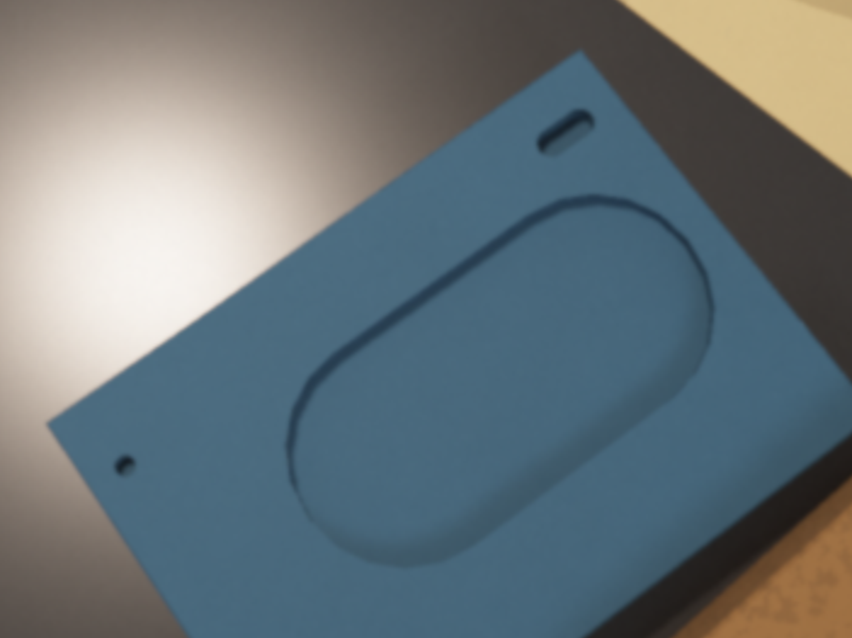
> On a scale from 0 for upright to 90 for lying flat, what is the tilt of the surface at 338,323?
approximately 90°
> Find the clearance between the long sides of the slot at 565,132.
approximately 6 millimeters
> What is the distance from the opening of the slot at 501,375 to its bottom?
approximately 5 millimeters
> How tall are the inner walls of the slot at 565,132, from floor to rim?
approximately 6 millimeters
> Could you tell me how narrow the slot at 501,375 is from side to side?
approximately 47 millimeters
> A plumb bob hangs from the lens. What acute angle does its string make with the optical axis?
approximately 11°
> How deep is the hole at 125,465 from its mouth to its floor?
approximately 4 millimeters
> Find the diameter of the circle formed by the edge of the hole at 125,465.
approximately 4 millimeters
